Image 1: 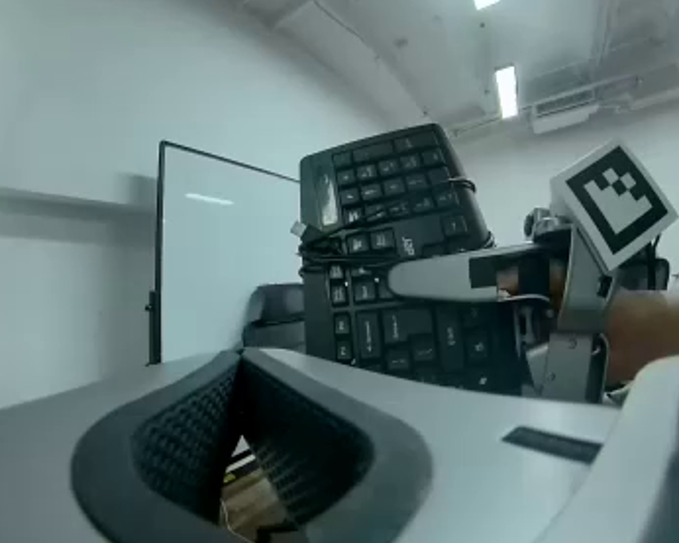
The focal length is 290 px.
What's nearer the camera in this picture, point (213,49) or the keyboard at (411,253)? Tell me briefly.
The keyboard at (411,253), it seems.

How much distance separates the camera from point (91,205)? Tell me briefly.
Close to 79.8 cm.

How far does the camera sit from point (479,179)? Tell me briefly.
Maybe 463.2 cm.

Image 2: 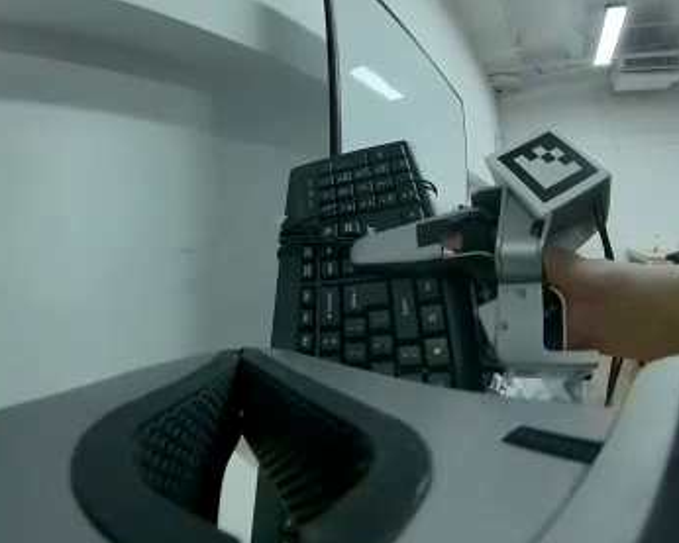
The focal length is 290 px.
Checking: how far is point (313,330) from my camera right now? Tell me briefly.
Close to 24.5 cm.

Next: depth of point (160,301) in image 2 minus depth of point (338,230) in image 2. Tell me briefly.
Close to 27.8 cm.

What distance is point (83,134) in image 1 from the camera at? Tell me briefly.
Maybe 70.7 cm.

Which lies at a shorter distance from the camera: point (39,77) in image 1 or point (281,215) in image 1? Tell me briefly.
That's point (39,77) in image 1.

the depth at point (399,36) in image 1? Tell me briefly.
234.4 cm.

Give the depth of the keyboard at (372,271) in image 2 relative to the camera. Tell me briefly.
About 24.5 cm from the camera.

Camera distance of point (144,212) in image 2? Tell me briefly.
It's roughly 48.5 cm from the lens.

